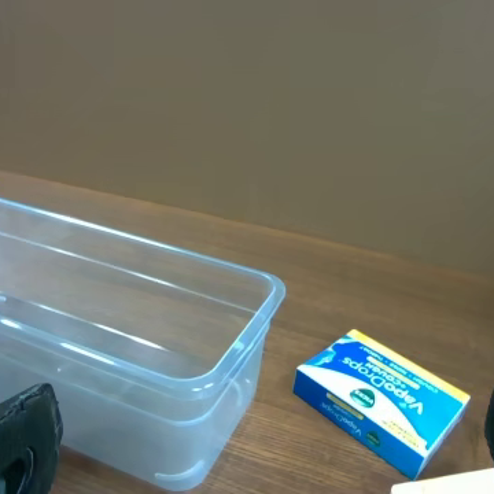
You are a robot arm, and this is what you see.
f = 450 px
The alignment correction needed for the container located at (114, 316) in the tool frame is 0.155 m to the left and 0.151 m down.
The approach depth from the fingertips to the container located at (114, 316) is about 0.262 m.
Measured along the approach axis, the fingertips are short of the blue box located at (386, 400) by 0.182 m.
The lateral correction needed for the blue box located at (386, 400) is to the right.
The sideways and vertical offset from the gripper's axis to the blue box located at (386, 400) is 0.074 m to the right and 0.170 m down.
